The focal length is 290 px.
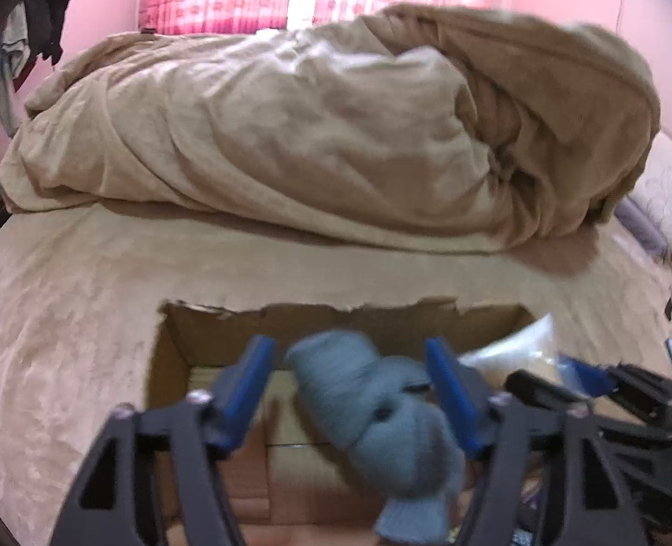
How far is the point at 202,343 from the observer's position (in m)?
0.15

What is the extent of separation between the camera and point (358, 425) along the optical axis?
0.368ft

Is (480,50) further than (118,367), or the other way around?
(480,50)

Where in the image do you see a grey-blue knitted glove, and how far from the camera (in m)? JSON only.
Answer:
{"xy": [382, 429], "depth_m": 0.108}

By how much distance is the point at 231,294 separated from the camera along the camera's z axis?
23.9 centimetres

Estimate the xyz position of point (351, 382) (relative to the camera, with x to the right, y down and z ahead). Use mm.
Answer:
(7, 50, 124)

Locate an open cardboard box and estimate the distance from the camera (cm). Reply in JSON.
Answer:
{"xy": [196, 336], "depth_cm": 15.0}

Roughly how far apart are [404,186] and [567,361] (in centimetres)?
21.6

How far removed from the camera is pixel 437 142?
247 millimetres

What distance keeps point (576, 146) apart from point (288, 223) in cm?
35.8

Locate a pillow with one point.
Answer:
[668, 202]

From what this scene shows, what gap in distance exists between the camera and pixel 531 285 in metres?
0.31

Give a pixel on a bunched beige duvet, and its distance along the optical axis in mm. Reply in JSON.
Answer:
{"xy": [326, 124], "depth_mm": 247}

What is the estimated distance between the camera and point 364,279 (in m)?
0.28

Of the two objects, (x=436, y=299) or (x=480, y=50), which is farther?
(x=480, y=50)

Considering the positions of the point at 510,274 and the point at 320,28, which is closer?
the point at 510,274

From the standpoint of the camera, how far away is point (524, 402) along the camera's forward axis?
0.12 meters

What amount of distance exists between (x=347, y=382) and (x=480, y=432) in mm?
71

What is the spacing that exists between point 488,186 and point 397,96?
0.17 meters

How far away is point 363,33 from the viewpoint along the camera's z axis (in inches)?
13.55

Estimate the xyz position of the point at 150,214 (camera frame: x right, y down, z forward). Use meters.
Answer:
(-0.232, -0.073, 0.294)
